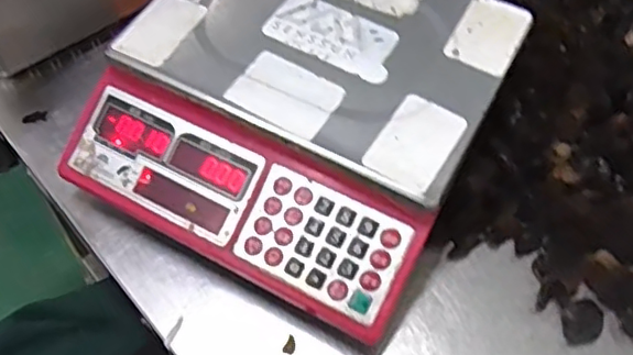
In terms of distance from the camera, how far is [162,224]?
20.68 inches

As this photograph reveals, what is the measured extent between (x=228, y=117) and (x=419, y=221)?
0.165 m

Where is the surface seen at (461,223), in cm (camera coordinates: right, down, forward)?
(11.7, 3.7, 54.6)

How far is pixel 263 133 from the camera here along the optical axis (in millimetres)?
501

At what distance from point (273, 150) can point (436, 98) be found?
13.1 centimetres

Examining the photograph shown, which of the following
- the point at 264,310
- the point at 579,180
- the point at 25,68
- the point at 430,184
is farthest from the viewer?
the point at 25,68

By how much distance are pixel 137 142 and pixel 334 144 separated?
16.9 cm

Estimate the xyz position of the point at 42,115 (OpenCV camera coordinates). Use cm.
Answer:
(-27.2, -6.1, 62.5)

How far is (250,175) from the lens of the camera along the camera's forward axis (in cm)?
51.2

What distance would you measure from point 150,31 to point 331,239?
9.00 inches

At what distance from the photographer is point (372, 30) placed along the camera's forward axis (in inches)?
21.53

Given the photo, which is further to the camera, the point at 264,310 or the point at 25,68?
the point at 25,68

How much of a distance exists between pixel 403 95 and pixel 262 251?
0.162 m

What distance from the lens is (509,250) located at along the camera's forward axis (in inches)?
22.42

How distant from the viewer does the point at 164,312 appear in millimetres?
529

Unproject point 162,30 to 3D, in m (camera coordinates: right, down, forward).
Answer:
(-0.128, -0.123, 0.532)

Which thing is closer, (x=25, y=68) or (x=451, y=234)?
(x=451, y=234)

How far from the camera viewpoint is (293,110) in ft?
1.597

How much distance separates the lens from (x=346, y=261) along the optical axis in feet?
1.608

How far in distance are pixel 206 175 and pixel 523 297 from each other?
0.273 m

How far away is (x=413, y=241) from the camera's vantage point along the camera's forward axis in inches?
18.87

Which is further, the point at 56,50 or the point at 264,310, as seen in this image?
the point at 56,50

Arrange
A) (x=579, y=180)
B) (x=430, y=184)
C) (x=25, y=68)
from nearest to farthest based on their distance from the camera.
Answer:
(x=430, y=184)
(x=579, y=180)
(x=25, y=68)
